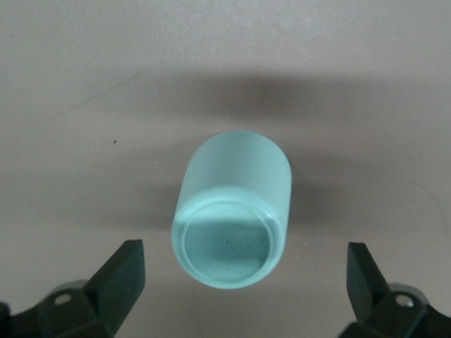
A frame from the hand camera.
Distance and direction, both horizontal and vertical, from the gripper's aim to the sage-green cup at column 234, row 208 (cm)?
In its own frame, the gripper should go toward the sage-green cup at column 234, row 208 by 1 cm left and 2 cm up.

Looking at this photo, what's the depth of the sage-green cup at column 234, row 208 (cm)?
In camera coordinates, the sage-green cup at column 234, row 208 has a depth of 17 cm.

